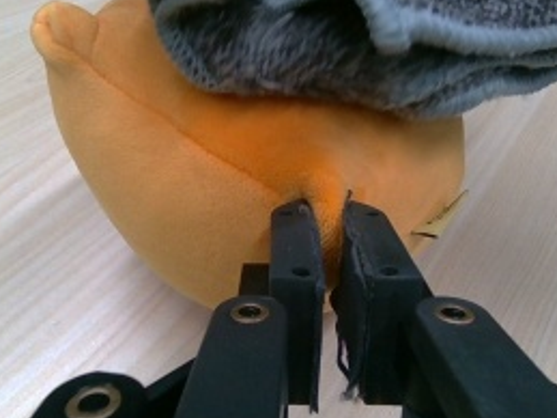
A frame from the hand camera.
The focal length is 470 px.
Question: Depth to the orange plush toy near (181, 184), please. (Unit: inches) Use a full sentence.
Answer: From the lens, the orange plush toy near (181, 184) is about 4.2 in away.

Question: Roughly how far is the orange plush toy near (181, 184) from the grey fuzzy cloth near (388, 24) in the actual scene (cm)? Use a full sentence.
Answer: Measured point to point, the orange plush toy near (181, 184) and the grey fuzzy cloth near (388, 24) are 5.9 cm apart.

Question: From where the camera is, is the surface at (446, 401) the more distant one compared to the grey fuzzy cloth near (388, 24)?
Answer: no

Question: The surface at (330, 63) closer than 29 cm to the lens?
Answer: yes

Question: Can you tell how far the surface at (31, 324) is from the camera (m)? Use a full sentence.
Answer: In this image, the depth of the surface at (31, 324) is roughly 0.177 m.

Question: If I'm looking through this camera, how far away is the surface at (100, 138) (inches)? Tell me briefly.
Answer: The surface at (100, 138) is at a depth of 4.5 in.

